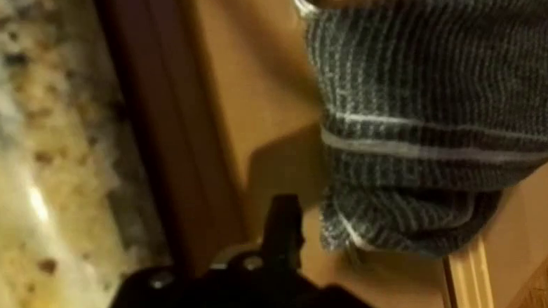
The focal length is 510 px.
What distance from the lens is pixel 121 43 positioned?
16.0 cm

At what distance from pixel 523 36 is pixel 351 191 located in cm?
10.1

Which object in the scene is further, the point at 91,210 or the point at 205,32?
the point at 205,32

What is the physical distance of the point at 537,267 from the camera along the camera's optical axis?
367 millimetres

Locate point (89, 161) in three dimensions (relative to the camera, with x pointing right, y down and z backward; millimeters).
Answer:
(-40, 2, -119)

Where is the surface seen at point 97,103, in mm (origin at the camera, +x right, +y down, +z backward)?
(-39, -11, -122)

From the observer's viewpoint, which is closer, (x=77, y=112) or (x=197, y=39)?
(x=77, y=112)

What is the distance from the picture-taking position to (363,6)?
17.6 centimetres

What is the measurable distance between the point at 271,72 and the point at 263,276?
0.322ft

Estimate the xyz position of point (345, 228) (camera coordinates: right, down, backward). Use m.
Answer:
(0.028, 0.029, -0.196)

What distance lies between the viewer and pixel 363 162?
181 mm

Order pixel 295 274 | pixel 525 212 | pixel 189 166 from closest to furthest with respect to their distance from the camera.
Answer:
pixel 295 274, pixel 189 166, pixel 525 212

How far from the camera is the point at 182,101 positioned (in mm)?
170

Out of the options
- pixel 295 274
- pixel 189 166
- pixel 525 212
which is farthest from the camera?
pixel 525 212

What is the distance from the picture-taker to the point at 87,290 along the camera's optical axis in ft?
0.393

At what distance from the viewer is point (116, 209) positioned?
0.404ft

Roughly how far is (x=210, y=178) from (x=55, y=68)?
69mm

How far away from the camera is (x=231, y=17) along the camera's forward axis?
181mm

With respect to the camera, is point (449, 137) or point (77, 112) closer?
point (77, 112)

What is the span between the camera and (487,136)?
193mm

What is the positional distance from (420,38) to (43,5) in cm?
11.9

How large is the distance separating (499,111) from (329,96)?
0.069m

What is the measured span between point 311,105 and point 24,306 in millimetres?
119
